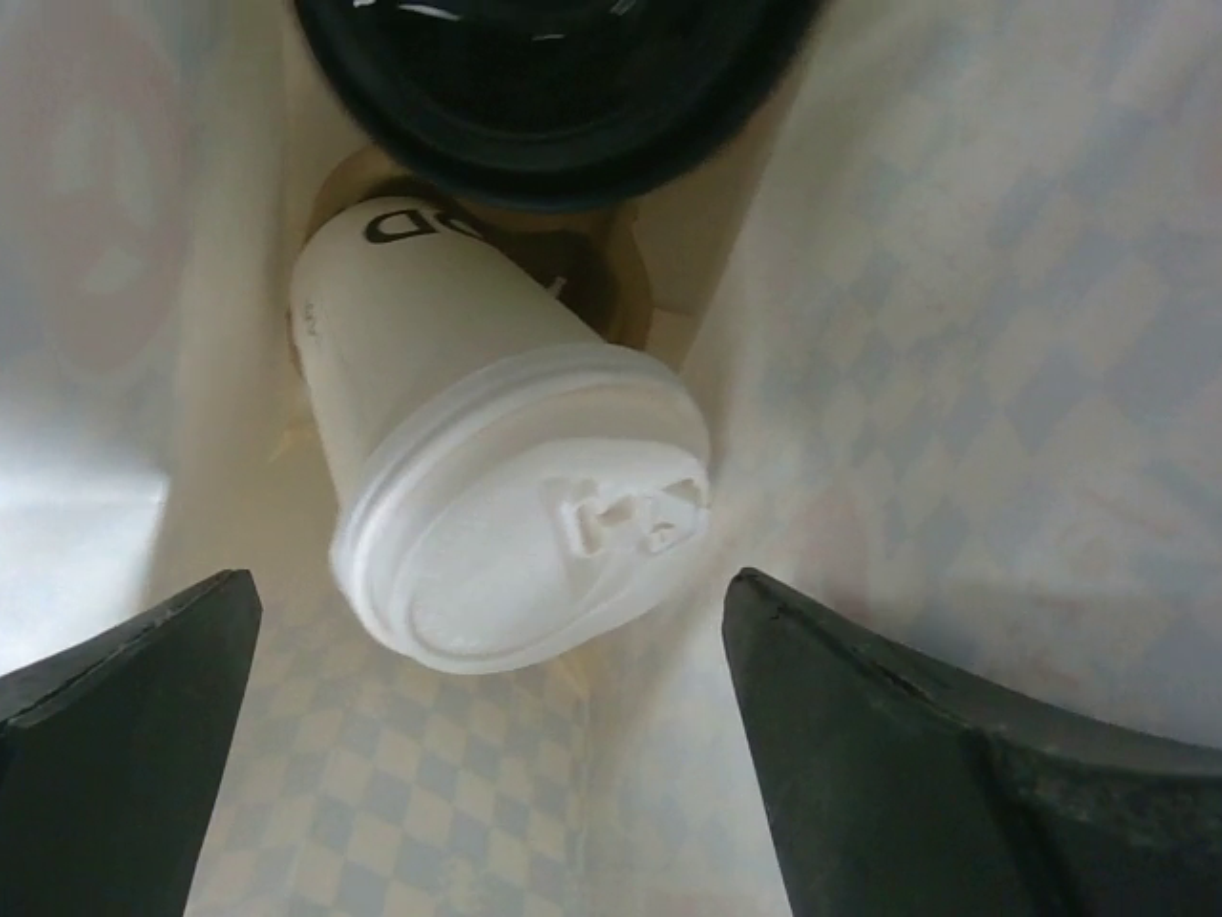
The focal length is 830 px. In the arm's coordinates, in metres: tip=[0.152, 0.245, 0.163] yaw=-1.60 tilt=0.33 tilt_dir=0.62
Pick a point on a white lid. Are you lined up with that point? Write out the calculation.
White lid: pixel (526, 520)
Where the gripper would land: (502, 519)
Gap right in the image ≈ 0.004 m
Gap up in the image ≈ -0.002 m
Image right, in the arm's axes = (cos(yaw), sin(yaw)) = (cos(-1.60), sin(-1.60)) = (-0.029, -1.000)
Image up, in the arm's axes = (-sin(yaw), cos(yaw)) = (1.000, -0.029)
Move = gap right · image right + gap up · image up = 0.004 · (-0.029, -1.000) + (-0.002) · (1.000, -0.029) = (-0.002, -0.004) m
Goal = tip + move = (0.152, 0.245) + (-0.002, -0.004) = (0.150, 0.241) m
Length of the move = √((-0.002)² + (-0.004)²) = 0.004 m
Lined up (within 0.02 m)? 0.004 < 0.02, so yes
